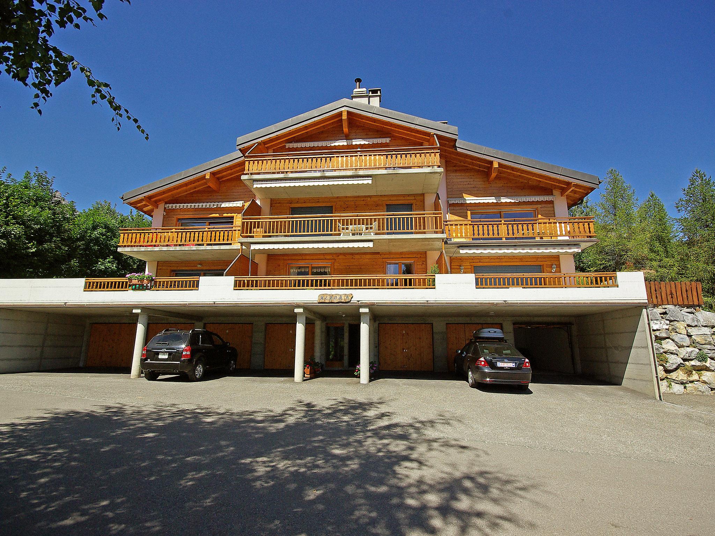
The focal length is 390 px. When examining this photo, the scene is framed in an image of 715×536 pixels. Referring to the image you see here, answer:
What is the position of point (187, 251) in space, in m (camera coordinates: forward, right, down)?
(19.64, -8.51, -0.81)

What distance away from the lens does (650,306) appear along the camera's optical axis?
1468 centimetres

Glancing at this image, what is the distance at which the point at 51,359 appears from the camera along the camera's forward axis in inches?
750

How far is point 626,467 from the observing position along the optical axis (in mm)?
5992

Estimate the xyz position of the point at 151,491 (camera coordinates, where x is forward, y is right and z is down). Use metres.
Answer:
(4.52, -2.38, 2.58)

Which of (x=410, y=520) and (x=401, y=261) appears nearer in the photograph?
(x=410, y=520)

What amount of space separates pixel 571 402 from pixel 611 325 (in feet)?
18.9

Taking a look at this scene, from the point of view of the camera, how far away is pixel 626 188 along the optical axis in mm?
40781

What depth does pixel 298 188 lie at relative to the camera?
1986 cm

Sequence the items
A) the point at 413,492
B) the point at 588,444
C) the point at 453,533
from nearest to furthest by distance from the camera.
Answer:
the point at 453,533
the point at 413,492
the point at 588,444

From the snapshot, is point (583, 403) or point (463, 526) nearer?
point (463, 526)

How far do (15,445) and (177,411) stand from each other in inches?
131

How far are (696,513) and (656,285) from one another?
12988 mm

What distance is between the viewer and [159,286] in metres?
19.7

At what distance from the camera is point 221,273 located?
68.5 ft

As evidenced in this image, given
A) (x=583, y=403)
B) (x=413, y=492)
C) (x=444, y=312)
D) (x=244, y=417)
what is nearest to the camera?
(x=413, y=492)

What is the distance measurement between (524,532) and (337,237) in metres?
15.0

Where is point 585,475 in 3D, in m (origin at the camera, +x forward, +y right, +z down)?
(5.52, 3.21, 2.92)

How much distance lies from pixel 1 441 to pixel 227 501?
15.4ft

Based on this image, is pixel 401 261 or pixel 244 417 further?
pixel 401 261

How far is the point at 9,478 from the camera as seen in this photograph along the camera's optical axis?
4711 mm

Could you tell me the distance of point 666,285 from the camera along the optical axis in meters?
14.8

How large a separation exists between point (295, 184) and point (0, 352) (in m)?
14.5
